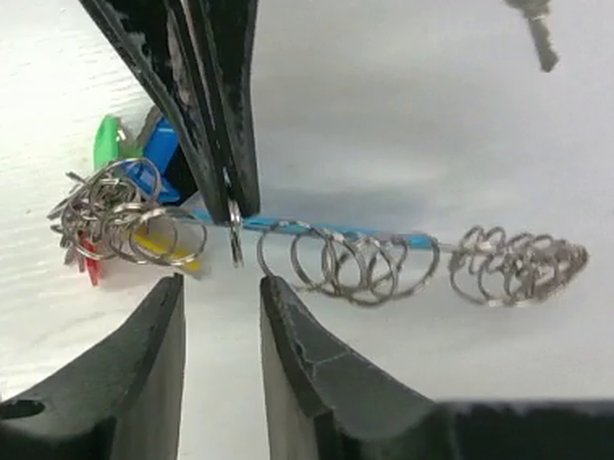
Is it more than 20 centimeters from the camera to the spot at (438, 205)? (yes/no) Yes.
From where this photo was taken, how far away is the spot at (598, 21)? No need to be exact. About 31 centimeters.
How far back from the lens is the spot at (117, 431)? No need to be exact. About 6 centimeters.
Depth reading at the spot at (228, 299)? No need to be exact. About 29 centimeters.
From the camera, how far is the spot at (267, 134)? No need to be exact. About 29 centimeters.
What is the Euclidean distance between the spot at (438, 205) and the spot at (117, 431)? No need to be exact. About 25 centimeters.
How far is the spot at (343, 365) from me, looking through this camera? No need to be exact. About 9 centimeters.
